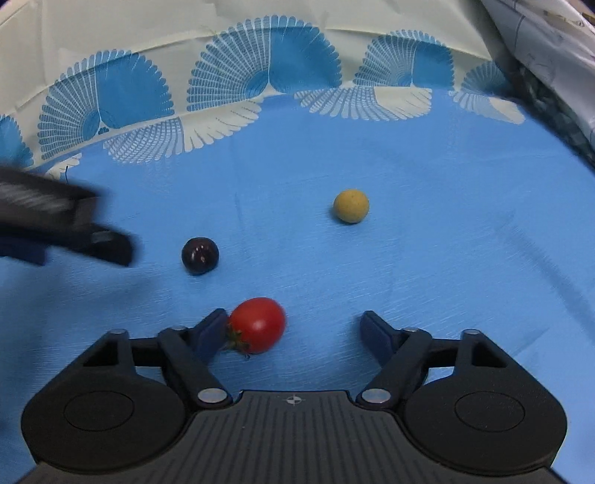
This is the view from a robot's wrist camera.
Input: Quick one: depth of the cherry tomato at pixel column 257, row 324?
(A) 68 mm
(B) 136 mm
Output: B
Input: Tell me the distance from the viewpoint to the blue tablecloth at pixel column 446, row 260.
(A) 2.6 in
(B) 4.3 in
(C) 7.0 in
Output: C
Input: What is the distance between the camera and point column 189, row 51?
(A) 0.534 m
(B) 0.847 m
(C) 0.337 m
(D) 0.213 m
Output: C
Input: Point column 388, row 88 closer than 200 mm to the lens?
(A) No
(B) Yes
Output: A
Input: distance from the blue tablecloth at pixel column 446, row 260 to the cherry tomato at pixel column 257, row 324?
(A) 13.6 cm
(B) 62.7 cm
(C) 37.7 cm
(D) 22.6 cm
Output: A
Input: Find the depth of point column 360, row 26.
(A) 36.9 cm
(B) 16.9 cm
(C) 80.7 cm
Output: A
